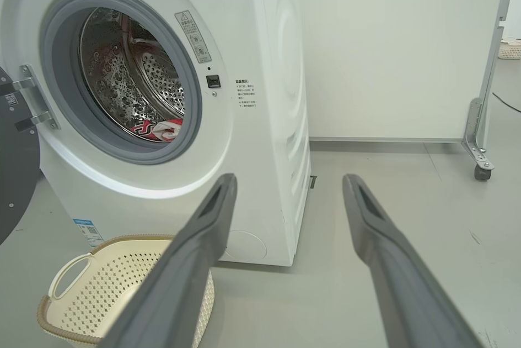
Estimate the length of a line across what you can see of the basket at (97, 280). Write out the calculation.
True span ≈ 23.2 cm
Edges: (58, 336), (129, 236)
Span in the image = √((129 − 58)² + (336 − 236)²) = 123 px
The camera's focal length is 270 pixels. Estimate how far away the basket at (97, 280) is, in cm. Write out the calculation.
Distance from the camera = focal length × true span / span in the image = 270 × 23.2 / 123 = 50.9 cm
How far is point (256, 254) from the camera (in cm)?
64.7
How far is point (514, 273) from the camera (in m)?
0.587
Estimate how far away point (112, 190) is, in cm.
62.2
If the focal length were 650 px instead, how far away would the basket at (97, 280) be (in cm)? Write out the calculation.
Distance from the camera = focal length × true span / span in the image = 650 × 23.2 / 123 = 122.6 cm
